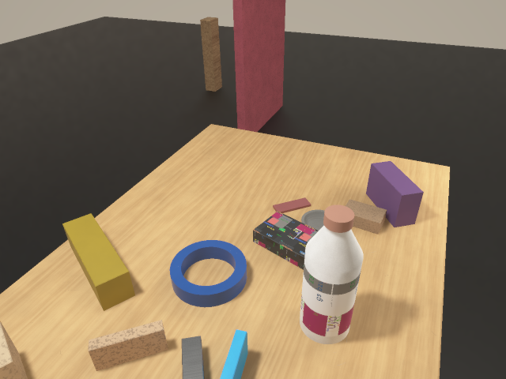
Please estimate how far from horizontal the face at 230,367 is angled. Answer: around 1°
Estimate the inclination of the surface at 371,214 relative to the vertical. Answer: around 90°
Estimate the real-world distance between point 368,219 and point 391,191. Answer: around 6.1 cm
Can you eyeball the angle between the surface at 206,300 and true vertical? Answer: around 0°
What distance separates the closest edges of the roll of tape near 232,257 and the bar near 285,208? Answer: around 12.6 cm
